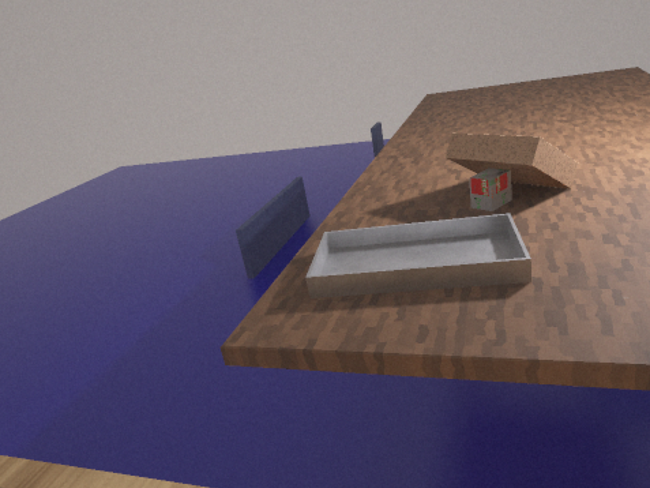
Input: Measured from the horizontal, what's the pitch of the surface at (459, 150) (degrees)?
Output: 58
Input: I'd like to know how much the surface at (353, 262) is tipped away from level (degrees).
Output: 0
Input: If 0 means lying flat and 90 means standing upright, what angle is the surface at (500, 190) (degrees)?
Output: 90
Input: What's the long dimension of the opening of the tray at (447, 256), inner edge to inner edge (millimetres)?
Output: 276
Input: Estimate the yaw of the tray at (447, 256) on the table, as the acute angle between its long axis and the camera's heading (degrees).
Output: 77
